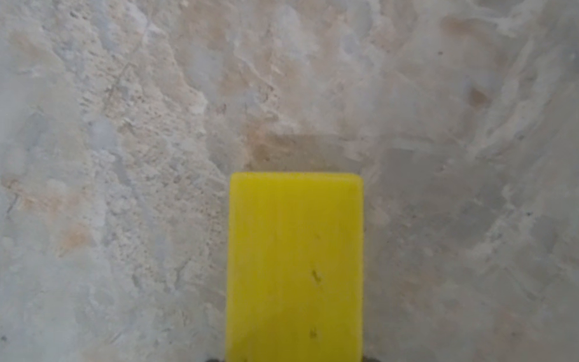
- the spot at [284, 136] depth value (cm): 10.9
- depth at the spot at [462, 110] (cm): 10.8
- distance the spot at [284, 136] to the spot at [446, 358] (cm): 6.4
